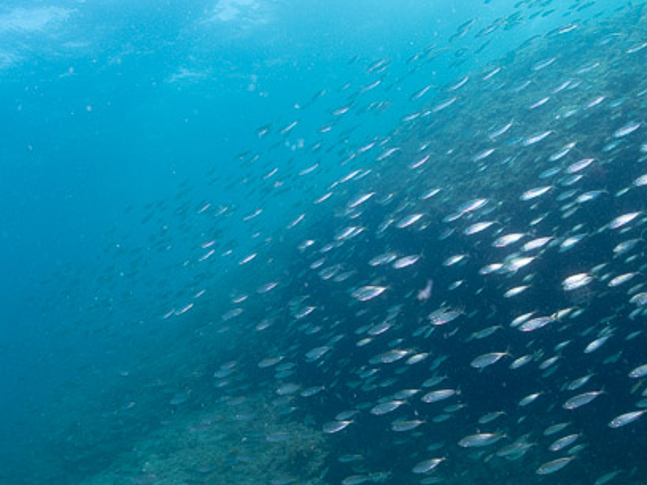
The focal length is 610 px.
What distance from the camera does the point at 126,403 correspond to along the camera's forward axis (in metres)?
19.1

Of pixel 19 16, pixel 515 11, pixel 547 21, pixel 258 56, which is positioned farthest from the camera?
pixel 547 21

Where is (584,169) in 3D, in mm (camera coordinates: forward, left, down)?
(12106, -4964, -1317)

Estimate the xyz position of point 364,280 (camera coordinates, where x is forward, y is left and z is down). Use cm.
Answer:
(1534, -102, 102)

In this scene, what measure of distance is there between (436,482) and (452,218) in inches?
210

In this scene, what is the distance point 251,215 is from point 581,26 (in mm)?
14309

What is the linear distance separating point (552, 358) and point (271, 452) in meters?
5.67

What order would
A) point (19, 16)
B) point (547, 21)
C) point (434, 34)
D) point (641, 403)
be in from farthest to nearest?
point (547, 21), point (434, 34), point (19, 16), point (641, 403)

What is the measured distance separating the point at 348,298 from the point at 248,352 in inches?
131

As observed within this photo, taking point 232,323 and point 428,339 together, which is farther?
point 232,323

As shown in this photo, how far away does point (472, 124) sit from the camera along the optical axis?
18.8 m

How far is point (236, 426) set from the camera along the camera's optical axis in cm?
1342

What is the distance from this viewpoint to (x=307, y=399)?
44.1 feet

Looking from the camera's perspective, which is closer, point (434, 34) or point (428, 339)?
point (428, 339)

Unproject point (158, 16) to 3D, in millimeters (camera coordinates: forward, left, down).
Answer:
(36417, 9458, -12533)

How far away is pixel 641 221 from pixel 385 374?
218 inches

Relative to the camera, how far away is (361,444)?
1172 cm

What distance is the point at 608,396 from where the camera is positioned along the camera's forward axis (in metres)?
9.76

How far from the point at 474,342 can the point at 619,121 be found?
18.7ft

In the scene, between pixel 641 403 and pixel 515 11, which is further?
pixel 515 11

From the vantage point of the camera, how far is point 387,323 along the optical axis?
10049mm

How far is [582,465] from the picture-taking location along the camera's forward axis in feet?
29.9

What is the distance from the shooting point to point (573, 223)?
12.3 m
